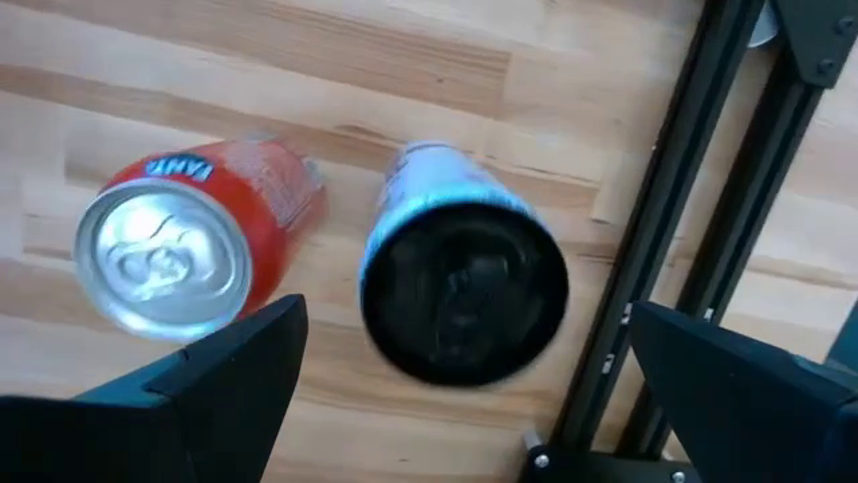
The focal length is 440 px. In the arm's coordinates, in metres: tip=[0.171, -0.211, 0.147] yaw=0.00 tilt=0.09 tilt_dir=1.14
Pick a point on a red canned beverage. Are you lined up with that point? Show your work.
Red canned beverage: pixel (197, 219)
Going straight down, the gripper lands at: (475, 308)
Gap right in the picture ≈ -0.084 m
Gap up in the picture ≈ 0.018 m
Picture right, in the arm's axes = (cos(yaw), sin(yaw)) = (cos(0.00), sin(0.00)) = (1.000, 0.000)
Picture up, in the arm's axes = (-sin(yaw), cos(yaw)) = (0.000, 1.000)
Move = gap right × picture right + gap up × picture up = -0.084 × (1.000, 0.000) + 0.018 × (0.000, 1.000) = (-0.084, 0.018) m
Goal = tip + move = (0.171, -0.211) + (-0.084, 0.018) = (0.087, -0.193) m
Distance to move = √((-0.084)² + 0.018²) = 0.086 m
Lined up (within 0.02 m)? 0.086 ≥ 0.02, so no
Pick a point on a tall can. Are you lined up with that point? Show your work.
Tall can: pixel (463, 293)
Going straight down, the gripper lands at: (475, 308)
Gap right in the picture ≈ -0.004 m
Gap up in the picture ≈ 0.005 m
Picture right, in the arm's axes = (cos(yaw), sin(yaw)) = (cos(0.00), sin(0.00)) = (1.000, 0.000)
Picture up, in the arm's axes = (-sin(yaw), cos(yaw)) = (0.000, 1.000)
Move = gap right × picture right + gap up × picture up = -0.004 × (1.000, 0.000) + 0.005 × (0.000, 1.000) = (-0.004, 0.005) m
Goal = tip + move = (0.171, -0.211) + (-0.004, 0.005) = (0.167, -0.206) m
Distance to move = √((-0.004)² + 0.005²) = 0.006 m
Lined up (within 0.02 m)? 0.006 < 0.02, so yes
